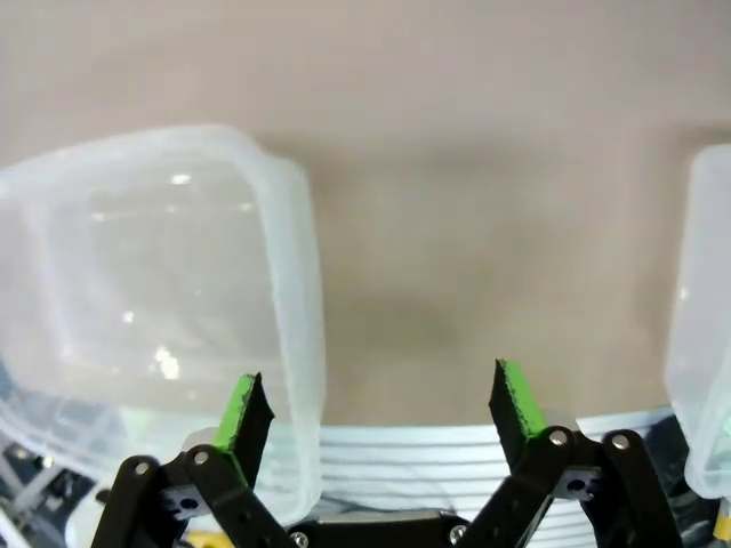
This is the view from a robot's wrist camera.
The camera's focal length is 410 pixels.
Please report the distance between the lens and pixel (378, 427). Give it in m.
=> around 0.292 m
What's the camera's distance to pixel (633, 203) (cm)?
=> around 20.8 cm
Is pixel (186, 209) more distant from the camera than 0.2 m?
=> yes
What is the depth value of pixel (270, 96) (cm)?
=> around 22.7 cm
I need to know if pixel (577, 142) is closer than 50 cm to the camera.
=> yes
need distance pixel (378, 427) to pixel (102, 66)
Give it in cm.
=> around 34.3 cm
